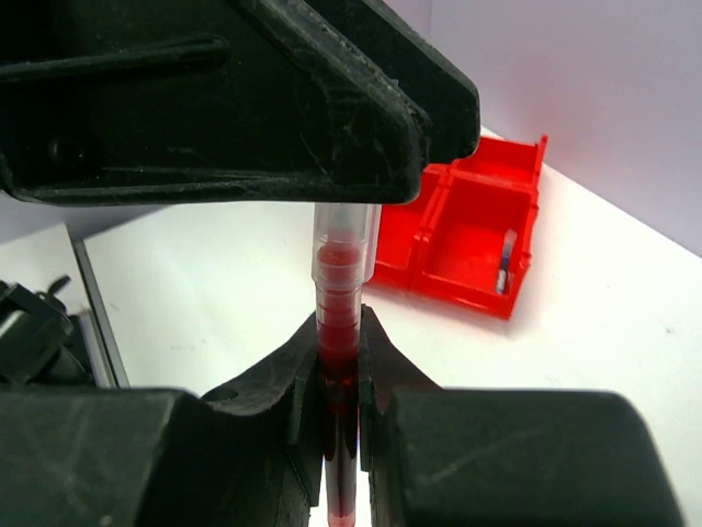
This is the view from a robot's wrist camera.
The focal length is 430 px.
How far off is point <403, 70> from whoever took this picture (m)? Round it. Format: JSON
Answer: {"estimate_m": 0.08}
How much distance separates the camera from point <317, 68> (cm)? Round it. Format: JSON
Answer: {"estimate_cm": 7}
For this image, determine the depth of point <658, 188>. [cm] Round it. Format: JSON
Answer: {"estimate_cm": 59}
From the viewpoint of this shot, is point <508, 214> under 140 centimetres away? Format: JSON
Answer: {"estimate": true}
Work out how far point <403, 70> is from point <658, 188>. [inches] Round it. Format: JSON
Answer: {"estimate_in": 26}
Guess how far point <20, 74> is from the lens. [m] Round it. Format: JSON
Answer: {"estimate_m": 0.08}
